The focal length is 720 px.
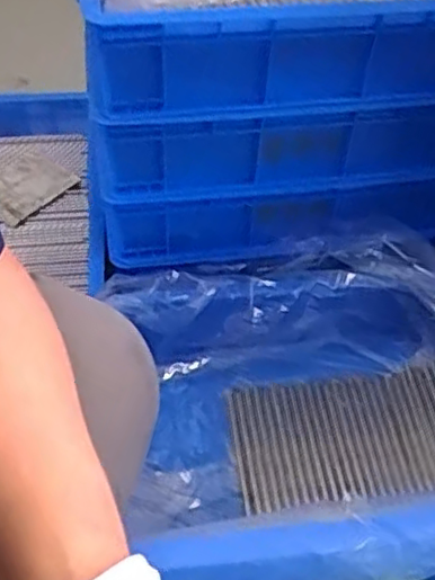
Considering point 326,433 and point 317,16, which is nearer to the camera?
point 317,16

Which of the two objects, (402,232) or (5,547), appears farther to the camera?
(402,232)

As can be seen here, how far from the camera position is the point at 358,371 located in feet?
2.772

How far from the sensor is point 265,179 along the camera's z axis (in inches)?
28.25

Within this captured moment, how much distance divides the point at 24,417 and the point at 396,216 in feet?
1.904

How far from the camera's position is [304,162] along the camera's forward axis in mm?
708

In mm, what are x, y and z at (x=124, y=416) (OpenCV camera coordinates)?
(-51, 69, 409)

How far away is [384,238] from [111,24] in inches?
15.29

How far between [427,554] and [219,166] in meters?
0.406

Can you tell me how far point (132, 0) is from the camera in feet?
1.868

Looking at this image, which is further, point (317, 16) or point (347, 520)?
point (317, 16)

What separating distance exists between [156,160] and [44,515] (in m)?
0.458

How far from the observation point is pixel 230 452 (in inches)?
30.68

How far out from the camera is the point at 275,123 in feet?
2.168

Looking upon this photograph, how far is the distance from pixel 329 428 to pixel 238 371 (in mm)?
124

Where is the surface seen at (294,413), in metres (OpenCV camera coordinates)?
(0.086, 0.136, 0.806)

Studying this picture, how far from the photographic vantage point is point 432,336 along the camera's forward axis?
2.725ft

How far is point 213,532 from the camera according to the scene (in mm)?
421

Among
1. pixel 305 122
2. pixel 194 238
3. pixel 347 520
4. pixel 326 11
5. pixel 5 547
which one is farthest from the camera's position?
pixel 194 238

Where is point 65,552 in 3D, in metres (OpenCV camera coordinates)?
(-0.051, 0.089, 0.258)

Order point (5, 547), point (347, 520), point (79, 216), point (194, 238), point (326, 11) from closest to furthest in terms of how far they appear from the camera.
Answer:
point (5, 547), point (347, 520), point (326, 11), point (194, 238), point (79, 216)

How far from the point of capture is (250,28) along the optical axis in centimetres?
57.0

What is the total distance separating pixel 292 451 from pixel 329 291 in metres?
0.175
